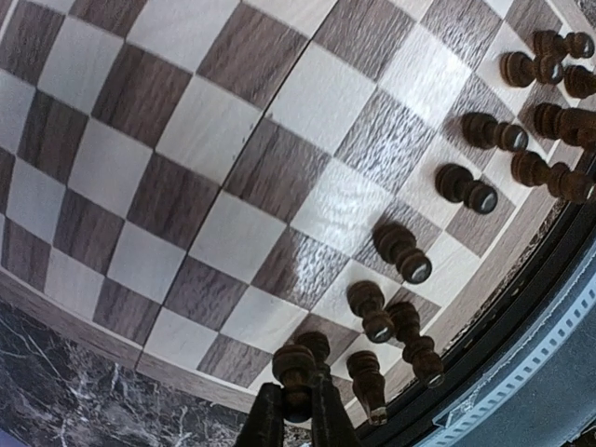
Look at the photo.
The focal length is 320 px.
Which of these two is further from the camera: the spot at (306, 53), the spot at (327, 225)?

The spot at (327, 225)

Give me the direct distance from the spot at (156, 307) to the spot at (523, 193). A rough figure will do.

Approximately 18 centimeters

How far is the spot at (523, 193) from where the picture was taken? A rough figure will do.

Approximately 12 centimeters

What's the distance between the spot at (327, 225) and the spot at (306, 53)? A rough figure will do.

Approximately 6 centimeters

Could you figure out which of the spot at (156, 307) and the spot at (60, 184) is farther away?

The spot at (156, 307)

